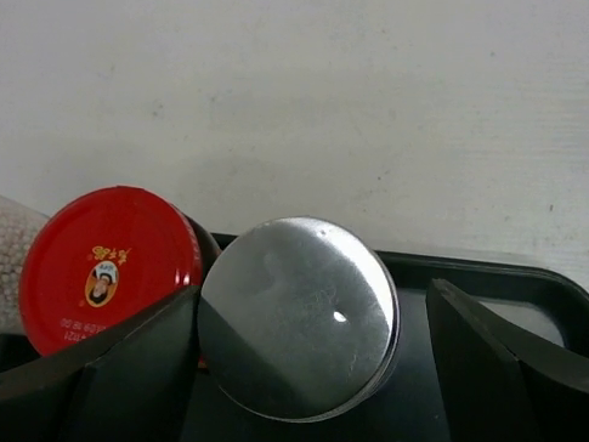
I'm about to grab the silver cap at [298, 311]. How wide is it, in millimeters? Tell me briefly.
To fit around the silver cap at [298, 311], the fingers should spread 57 mm.
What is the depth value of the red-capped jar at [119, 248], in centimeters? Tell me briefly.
The z-distance from the camera to the red-capped jar at [119, 248] is 16.4 cm.
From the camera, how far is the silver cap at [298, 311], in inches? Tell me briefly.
Relative to the camera, the silver cap at [298, 311] sits at a depth of 5.2 in.
